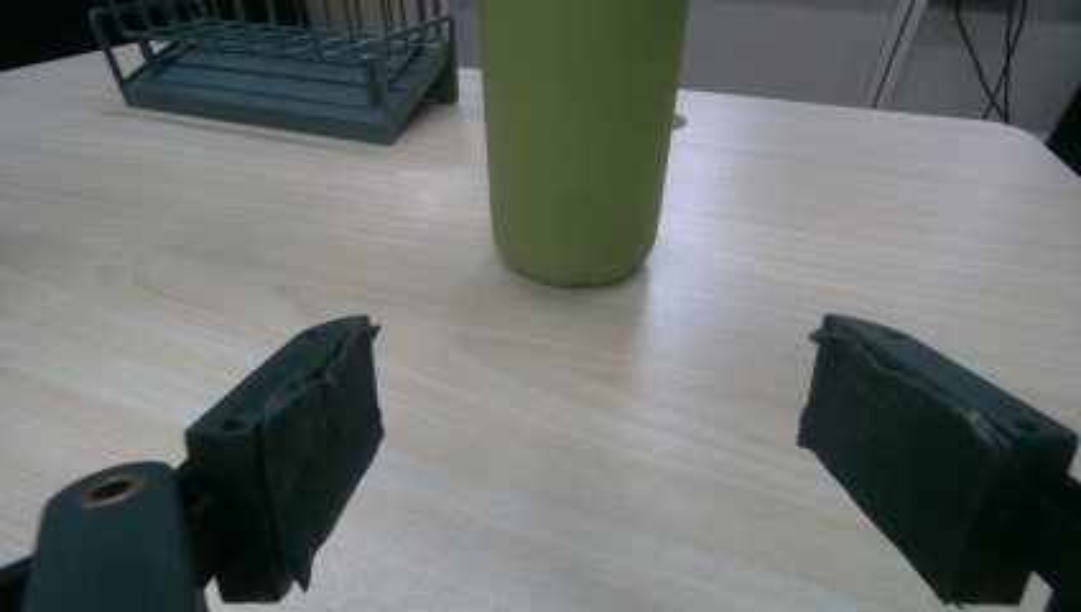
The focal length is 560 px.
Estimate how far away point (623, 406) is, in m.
0.176
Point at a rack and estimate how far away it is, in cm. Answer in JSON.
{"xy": [281, 57], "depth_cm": 40.0}
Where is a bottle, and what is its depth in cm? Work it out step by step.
Location: (580, 141)
Edges: (488, 144), (669, 144)
Size in pixels = 669 − 488 = 181 px
True size ≈ 6.6 cm
Depth = focal length × true size / size in pixels = 560 × 6.6 / 181 = 20.4 cm
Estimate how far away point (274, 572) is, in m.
0.065
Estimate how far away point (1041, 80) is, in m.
1.238
